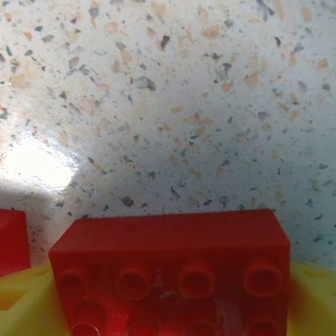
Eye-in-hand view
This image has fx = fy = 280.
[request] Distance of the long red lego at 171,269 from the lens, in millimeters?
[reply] 71 millimeters.
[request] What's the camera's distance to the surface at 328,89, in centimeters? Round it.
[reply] 7 centimeters.
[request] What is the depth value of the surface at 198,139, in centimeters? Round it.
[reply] 8 centimeters.
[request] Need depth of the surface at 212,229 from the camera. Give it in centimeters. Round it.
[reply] 8 centimeters.
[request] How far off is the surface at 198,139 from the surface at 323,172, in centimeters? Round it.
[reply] 4 centimeters.
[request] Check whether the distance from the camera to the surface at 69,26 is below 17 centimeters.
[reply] Yes.
